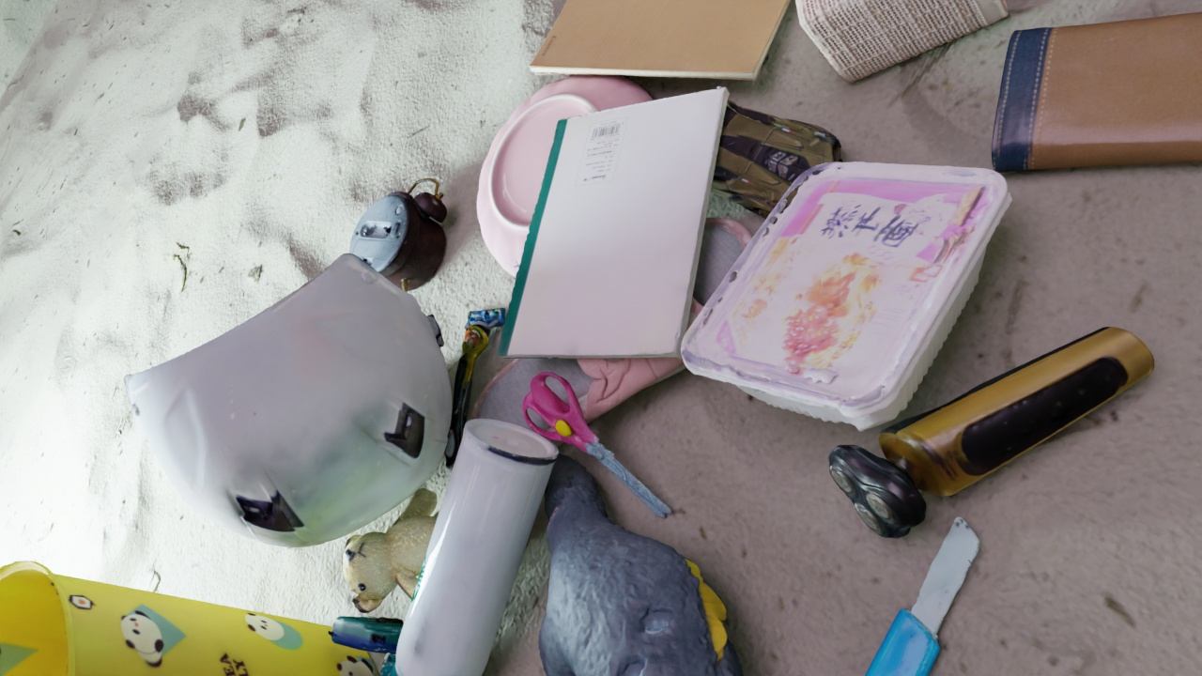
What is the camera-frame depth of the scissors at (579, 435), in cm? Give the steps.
Edge pixels: (541, 371), (659, 517)
Actual size parallel to the image plane ≈ 12.9 cm
Size in the image = √((659 - 541)² + (517 - 371)²) = 188 px
Focal length ≈ 860 px
Depth = focal length × actual size / size in the image = 860 × 12.9 / 188 = 59.0 cm
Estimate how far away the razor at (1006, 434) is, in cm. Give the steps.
Edge pixels: (850, 499), (1153, 362)
Actual size parallel to the image plane ≈ 17.6 cm
Size in the image = √((1153 - 850)² + (499 - 362)²) = 333 px
Depth = focal length × actual size / size in the image = 860 × 17.6 / 333 = 45.5 cm
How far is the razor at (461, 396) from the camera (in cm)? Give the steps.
Edge pixels: (503, 307), (446, 465)
Actual size parallel to the image plane ≈ 14.1 cm
Size in the image = √((503 - 446)² + (465 - 307)²) = 168 px
Depth = focal length × actual size / size in the image = 860 × 14.1 / 168 = 72.2 cm
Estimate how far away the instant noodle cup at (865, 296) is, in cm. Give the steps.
Edge pixels: (926, 165), (782, 409)
Actual size parallel to the image plane ≈ 16.5 cm
Size in the image = √((926 - 782)² + (409 - 165)²) = 283 px
Depth = focal length × actual size / size in the image = 860 × 16.5 / 283 = 50.1 cm
